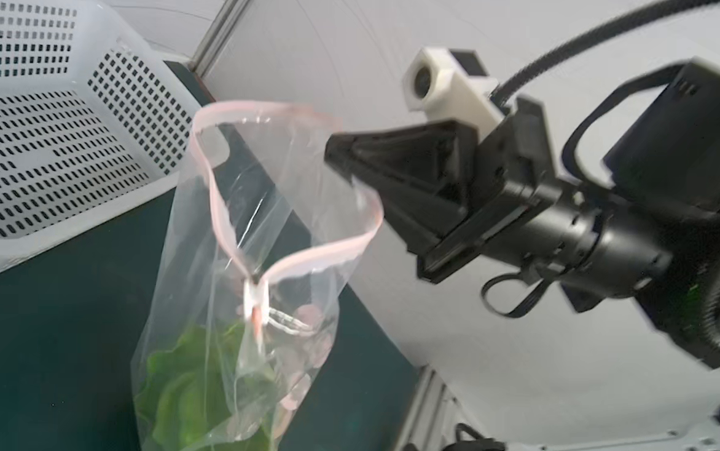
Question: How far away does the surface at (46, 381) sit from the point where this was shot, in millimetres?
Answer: 290 millimetres

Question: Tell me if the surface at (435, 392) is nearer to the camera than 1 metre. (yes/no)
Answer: yes

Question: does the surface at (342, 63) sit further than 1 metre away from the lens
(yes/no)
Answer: no

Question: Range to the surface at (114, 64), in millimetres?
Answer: 510 millimetres

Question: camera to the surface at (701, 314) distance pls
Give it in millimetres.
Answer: 270 millimetres

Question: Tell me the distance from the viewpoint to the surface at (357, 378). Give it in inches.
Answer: 24.7 inches

